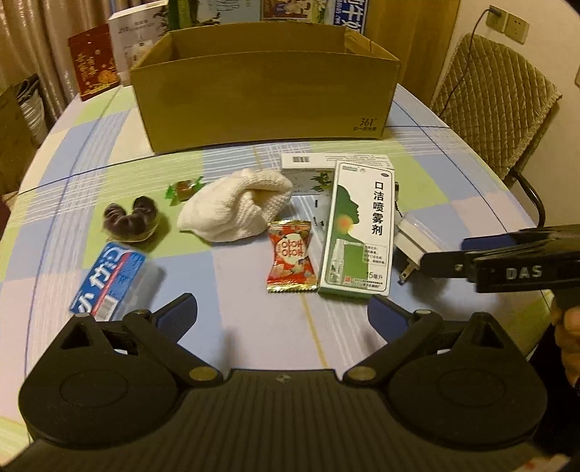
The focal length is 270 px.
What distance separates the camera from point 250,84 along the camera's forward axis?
28.1cm

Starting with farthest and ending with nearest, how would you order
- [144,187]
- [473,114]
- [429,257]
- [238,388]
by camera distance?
1. [473,114]
2. [144,187]
3. [429,257]
4. [238,388]

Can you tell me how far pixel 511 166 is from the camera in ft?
1.92

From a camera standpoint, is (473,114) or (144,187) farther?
(473,114)

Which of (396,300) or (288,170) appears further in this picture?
(288,170)

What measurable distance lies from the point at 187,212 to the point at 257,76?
172 mm

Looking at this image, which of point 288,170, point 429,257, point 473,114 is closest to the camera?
point 429,257

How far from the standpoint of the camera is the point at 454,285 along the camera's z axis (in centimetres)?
23.0

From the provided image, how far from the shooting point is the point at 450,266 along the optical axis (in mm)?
152

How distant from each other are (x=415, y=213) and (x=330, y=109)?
0.555 ft

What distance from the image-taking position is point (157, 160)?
331 millimetres

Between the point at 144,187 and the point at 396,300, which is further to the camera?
the point at 144,187

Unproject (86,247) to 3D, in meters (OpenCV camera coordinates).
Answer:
(-0.217, 0.018, 0.242)

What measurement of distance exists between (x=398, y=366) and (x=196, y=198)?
22.9cm

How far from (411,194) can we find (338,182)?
13.9cm

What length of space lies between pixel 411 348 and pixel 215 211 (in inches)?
7.26

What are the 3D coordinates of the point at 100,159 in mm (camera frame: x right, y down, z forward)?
(-276, -107, 332)

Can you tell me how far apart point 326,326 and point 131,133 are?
40.1 centimetres

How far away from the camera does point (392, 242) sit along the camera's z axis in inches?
8.14

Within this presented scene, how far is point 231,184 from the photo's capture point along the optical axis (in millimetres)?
222

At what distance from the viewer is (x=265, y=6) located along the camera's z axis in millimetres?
474

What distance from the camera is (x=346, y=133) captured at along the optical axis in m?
0.36

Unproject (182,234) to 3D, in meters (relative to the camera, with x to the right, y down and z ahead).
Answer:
(-0.100, 0.004, 0.258)
